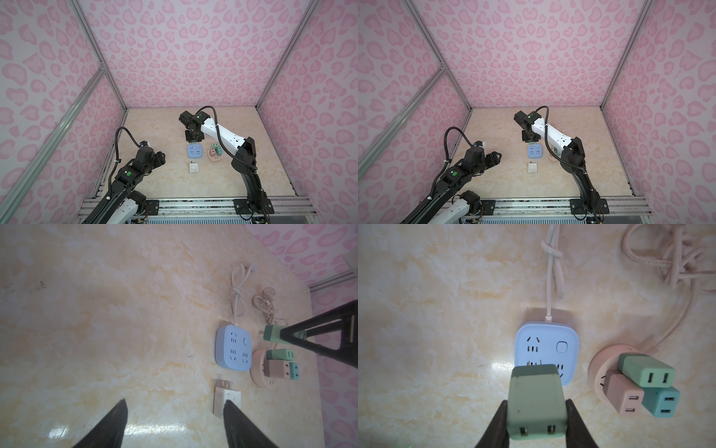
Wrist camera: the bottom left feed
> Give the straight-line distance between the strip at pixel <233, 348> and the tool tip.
24.4cm.
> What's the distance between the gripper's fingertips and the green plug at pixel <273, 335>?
21.1cm.
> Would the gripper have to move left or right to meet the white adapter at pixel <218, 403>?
Right.
